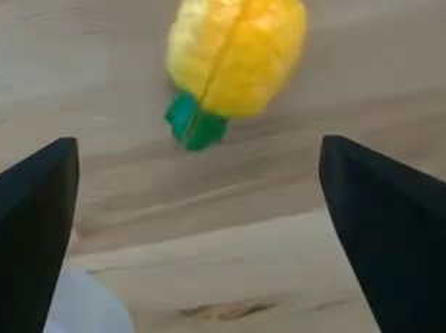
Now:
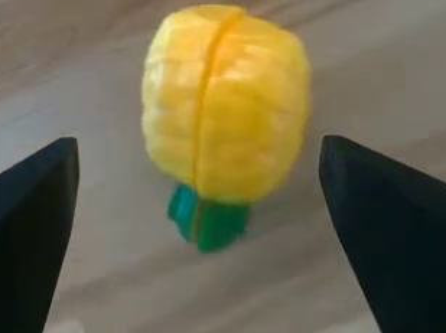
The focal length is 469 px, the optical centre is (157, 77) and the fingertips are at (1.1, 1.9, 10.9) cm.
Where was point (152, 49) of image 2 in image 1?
out of view
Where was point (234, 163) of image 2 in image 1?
[237, 88]
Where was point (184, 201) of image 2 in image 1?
[183, 108]
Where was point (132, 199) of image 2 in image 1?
[133, 99]
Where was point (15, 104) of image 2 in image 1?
out of view
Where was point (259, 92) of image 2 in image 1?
[272, 40]
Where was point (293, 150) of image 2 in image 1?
[278, 87]
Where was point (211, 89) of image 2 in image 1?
[241, 30]
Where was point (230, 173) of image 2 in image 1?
[231, 94]
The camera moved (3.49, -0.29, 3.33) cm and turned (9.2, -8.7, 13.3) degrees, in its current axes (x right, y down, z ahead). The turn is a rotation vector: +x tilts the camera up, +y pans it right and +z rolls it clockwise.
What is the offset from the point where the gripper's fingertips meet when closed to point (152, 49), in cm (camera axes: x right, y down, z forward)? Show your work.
Same point in image 1: out of view, so can't triangulate
Estimated depth ≈ 13.0 cm
Right of the camera = (x − centre x) × depth ÷ focal length = (152 − 157) × 13.0 ÷ 469 = -0.1 cm
Down from the camera = (y − centre y) × depth ÷ focal length = (49 − 77) × 13.0 ÷ 469 = -0.8 cm
From the fingertips = (right, down, depth) − fingertips = (-0.1, -0.8, 13.0) − (1.1, 1.9, 10.9) = (-1.2, -2.7, 2.1) cm
Between the fingers? no
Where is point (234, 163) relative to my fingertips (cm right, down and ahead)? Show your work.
Same point in image 1: (237, 88)
Lens distortion: small
Without the rotation = (237, 88) rotated by (-9.2, 8.7, -13.3) degrees = (323, 137)
Shift in x = 323 − 234 = 89 px
Pixels from centre = 323 − 157 = 166 px
Depth = (focal length × move right − pixels from centre × move ahead) ÷ shift = (469 × 3.49 − 166 × 3.33) ÷ 89 = (1636.81 − 552.78) ÷ 89 = 1084.03 ÷ 89 = 12.2 cm
Right of the camera = (x − centre x) × depth ÷ focal length = (234 − 157) × 12.2 ÷ 469 = 2.0 cm
Down from the camera = (y − centre y) × depth ÷ focal length = (163 − 77) × 12.2 ÷ 469 = 2.2 cm
From the fingertips = (right, down, depth) − fingertips = (2.0, 2.2, 12.2) − (1.1, 1.9, 10.9) = (0.9, 0.3, 1.3) cm
Between the fingers? maybe
